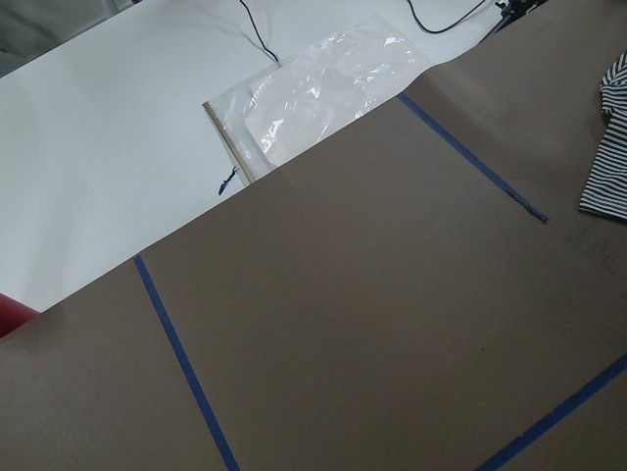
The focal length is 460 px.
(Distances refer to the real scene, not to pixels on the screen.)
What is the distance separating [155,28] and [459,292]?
84.5 cm

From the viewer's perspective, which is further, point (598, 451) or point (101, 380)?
point (101, 380)

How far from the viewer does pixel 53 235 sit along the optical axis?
73.6 centimetres

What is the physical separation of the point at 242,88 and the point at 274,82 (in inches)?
2.36

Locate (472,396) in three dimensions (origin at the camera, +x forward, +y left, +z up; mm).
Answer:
(423, -147, -147)

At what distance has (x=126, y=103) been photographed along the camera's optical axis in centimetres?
85.8

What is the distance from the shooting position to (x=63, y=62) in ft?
3.13

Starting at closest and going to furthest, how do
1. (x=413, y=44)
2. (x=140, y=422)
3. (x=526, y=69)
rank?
(x=140, y=422) → (x=526, y=69) → (x=413, y=44)

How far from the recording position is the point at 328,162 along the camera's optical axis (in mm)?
581

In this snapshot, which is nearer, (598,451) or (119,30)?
(598,451)

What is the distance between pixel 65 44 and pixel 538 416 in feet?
3.62

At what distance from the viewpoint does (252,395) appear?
45.9 centimetres

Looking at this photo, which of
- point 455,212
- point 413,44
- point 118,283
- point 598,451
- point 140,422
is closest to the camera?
point 598,451

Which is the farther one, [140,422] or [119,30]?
[119,30]

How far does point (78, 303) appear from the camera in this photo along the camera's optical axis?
0.55 m

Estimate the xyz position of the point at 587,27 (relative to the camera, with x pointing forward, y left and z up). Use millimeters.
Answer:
(614, -370, 285)

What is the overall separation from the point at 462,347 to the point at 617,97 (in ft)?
1.20

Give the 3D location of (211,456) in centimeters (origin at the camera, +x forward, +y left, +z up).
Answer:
(43.9, 9.9, -21.0)

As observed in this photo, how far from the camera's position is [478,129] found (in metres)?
0.56

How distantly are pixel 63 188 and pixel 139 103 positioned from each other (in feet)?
0.69

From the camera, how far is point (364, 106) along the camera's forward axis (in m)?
0.75

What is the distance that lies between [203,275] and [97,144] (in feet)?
1.44

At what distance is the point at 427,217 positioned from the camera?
51.9 centimetres
